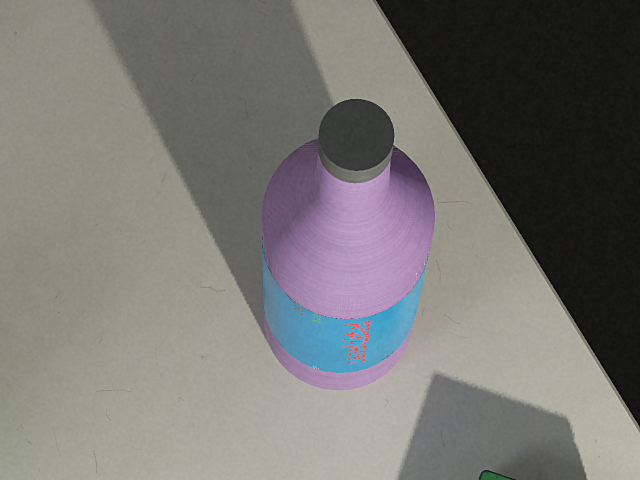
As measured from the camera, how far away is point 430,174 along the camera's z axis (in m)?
1.348

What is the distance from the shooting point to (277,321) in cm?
124.3

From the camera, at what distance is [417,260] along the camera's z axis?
1140 mm

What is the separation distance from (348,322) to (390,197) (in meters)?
0.097

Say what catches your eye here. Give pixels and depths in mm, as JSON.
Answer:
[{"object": "bottle", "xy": [345, 250], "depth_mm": 1111}]

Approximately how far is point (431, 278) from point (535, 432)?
9.5 centimetres

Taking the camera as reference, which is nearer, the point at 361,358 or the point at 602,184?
the point at 361,358

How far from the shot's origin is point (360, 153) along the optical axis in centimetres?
103.5

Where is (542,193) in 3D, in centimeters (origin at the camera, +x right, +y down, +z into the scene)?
(19.6, -4.1, 230.8)

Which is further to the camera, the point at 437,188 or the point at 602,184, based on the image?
the point at 602,184

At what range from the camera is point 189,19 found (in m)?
1.368

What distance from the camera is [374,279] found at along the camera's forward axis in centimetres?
112.9

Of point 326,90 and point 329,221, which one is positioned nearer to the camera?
point 329,221

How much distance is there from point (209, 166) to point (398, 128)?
0.100 meters

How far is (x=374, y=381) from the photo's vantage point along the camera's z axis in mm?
1318

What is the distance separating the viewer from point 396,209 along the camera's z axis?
110.8 cm

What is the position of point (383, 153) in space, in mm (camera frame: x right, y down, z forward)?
(25, -34, 1035)
